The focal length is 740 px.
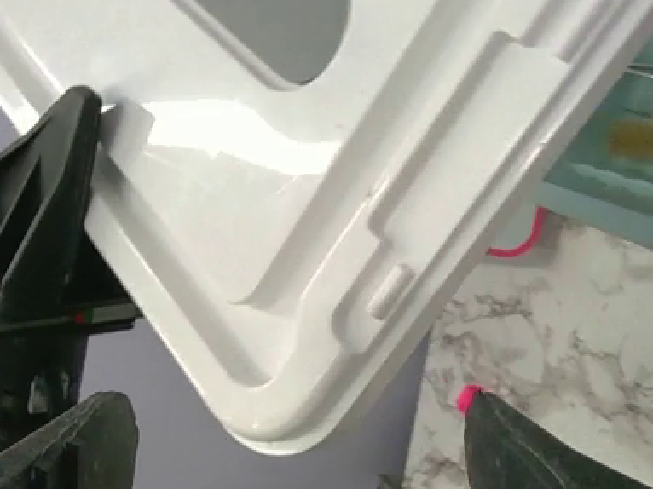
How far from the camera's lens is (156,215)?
24.7 centimetres

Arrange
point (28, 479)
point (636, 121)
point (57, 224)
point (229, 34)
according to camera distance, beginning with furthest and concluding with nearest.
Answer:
1. point (636, 121)
2. point (57, 224)
3. point (229, 34)
4. point (28, 479)

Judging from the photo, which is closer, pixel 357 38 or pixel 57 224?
pixel 357 38

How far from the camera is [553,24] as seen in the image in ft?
0.524

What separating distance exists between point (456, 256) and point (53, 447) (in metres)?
0.101

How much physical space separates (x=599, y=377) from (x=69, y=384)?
14.06 inches

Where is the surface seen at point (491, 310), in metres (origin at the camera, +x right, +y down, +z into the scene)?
(0.149, 0.061, 0.663)

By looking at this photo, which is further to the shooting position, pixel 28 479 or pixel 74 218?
pixel 74 218

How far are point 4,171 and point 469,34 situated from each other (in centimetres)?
19.2

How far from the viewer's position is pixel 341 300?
0.607 ft

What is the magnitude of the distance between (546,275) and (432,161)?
1.452 ft

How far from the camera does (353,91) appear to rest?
19.3cm

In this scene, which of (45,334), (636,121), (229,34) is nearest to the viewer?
(229,34)

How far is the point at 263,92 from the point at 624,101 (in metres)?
0.383

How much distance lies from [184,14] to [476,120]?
0.369 feet

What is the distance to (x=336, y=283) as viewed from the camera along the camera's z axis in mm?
186

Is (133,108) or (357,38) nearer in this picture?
(357,38)

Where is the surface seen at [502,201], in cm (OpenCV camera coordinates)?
(3.9, -0.9, 16.8)

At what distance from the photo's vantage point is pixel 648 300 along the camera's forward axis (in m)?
0.474

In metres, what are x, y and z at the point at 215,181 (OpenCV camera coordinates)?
(-0.033, -0.019, 0.227)

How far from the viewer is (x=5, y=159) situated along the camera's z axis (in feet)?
0.913

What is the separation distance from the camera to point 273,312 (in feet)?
0.700

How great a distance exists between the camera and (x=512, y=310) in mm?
629
